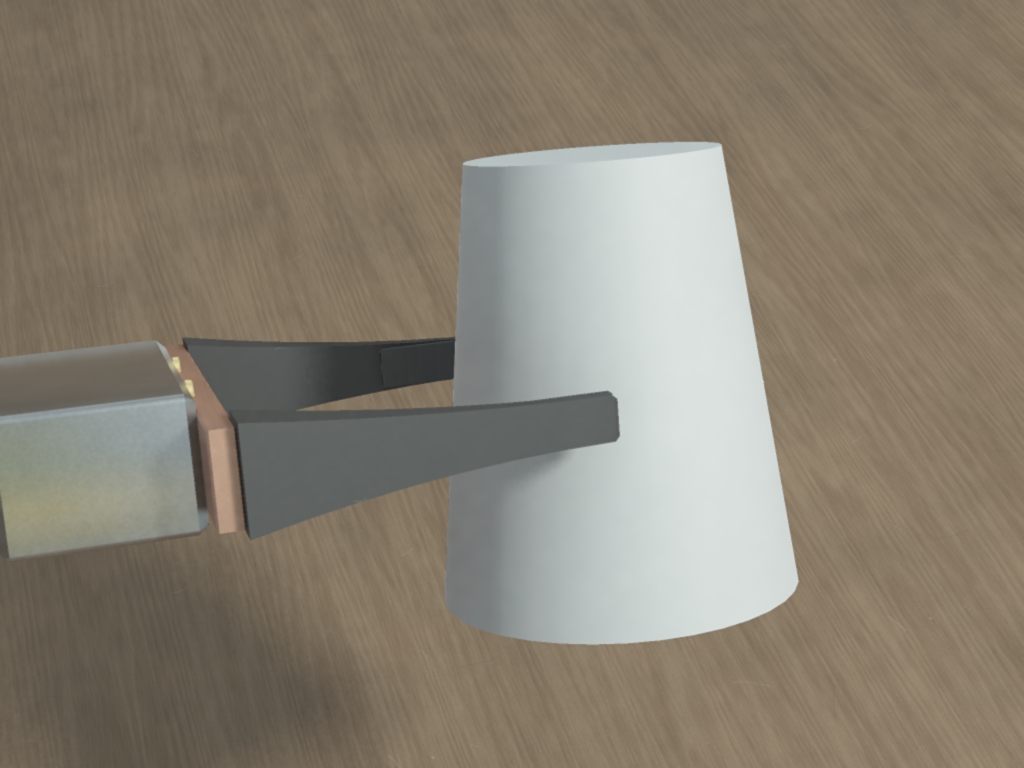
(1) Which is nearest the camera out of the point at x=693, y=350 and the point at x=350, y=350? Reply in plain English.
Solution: The point at x=693, y=350 sits closer.
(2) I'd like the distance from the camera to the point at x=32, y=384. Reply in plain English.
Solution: Approximately 37.4 cm.
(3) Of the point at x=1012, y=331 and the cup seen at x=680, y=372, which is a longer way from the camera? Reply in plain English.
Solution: The point at x=1012, y=331 sits farther back.
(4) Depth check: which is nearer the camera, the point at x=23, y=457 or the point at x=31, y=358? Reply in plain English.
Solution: The point at x=23, y=457 is nearer.
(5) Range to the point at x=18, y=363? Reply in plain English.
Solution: I'd estimate 40.4 cm.
